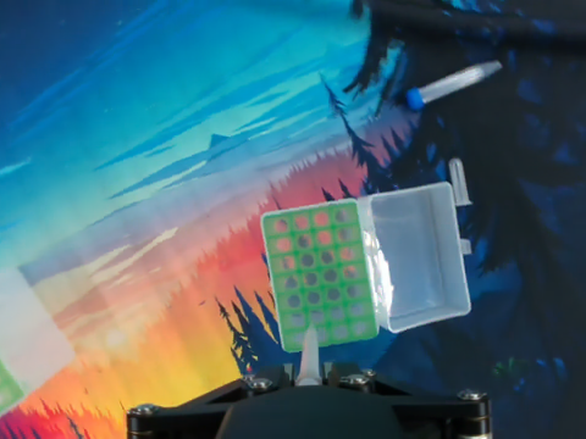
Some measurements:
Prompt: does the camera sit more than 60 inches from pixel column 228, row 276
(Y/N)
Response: N

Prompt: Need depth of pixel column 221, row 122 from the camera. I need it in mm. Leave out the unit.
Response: 608

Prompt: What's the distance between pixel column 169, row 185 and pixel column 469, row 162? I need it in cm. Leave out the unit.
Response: 33.5

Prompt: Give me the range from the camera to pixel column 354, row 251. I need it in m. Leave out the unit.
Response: 0.483

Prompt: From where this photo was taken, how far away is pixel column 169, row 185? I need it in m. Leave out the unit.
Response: 0.615

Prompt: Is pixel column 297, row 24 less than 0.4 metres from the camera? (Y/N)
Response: N

